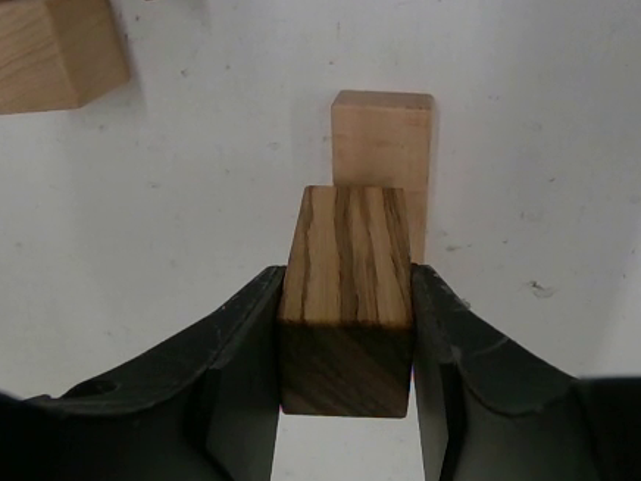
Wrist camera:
depth of pixel column 165, row 52 (centimeters): 18.6
closer to camera (pixel column 525, row 49 vs pixel column 547, row 427): pixel column 547, row 427
direct distance pixel column 478, row 174–pixel column 490, row 346 (centimeters): 10.6
more distant: pixel column 490, row 346 or pixel column 394, row 130: pixel column 394, row 130
pixel column 478, row 174 camera depth (centimeters): 18.4
pixel column 578, row 77 distance to camera (centimeters): 16.2
dist pixel column 165, row 52 to pixel column 547, row 427 (centimeters): 17.4
